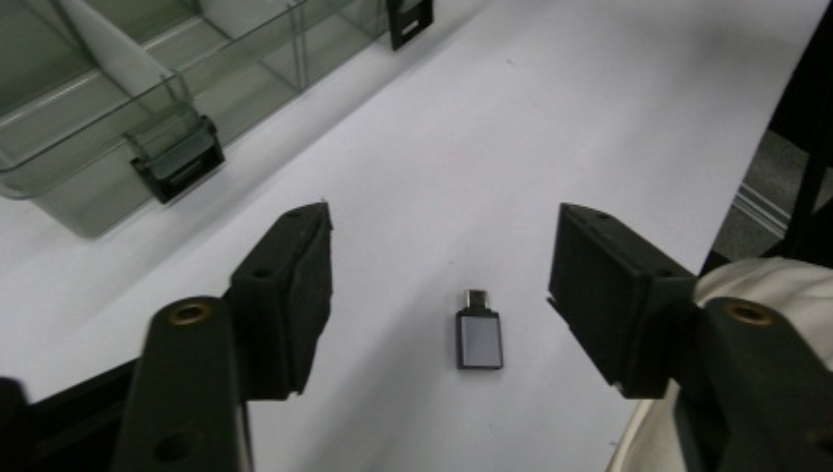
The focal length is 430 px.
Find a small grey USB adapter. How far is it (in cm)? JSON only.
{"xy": [482, 335], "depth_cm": 14.0}
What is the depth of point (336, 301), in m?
0.143
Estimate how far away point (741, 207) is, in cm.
119.1
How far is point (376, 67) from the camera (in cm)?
19.3
